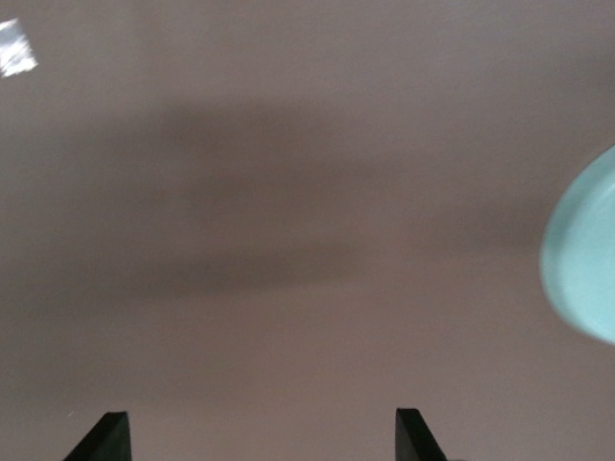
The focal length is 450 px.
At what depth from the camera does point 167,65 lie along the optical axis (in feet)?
0.997

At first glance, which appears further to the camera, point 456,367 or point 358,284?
point 456,367

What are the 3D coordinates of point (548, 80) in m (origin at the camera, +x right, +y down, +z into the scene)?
(0.159, -0.099, 0.304)

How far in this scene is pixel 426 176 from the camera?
32.8 centimetres

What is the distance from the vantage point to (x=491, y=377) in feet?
1.276

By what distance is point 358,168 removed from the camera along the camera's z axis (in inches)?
12.86

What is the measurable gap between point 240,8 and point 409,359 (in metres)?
0.300

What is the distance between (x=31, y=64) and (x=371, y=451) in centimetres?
42.7

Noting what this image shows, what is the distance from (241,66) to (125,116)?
9.0 centimetres

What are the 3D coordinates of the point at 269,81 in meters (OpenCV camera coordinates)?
(-0.026, -0.100, 0.307)

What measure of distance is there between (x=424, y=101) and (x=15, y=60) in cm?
28.1

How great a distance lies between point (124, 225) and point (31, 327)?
137 millimetres

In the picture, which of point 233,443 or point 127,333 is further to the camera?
point 233,443

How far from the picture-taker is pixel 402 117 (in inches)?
12.35

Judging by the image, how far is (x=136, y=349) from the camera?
0.386m

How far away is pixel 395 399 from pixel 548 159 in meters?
0.234

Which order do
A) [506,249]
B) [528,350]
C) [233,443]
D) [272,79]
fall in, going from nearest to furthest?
[272,79], [506,249], [528,350], [233,443]

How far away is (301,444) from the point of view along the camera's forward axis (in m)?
0.420

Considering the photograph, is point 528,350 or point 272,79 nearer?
point 272,79

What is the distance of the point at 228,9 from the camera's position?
292 millimetres

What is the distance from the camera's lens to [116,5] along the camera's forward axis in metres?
0.291

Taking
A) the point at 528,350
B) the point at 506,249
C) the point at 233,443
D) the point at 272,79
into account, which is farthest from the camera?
the point at 233,443

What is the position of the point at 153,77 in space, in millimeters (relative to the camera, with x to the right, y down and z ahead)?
(-106, -105, 307)
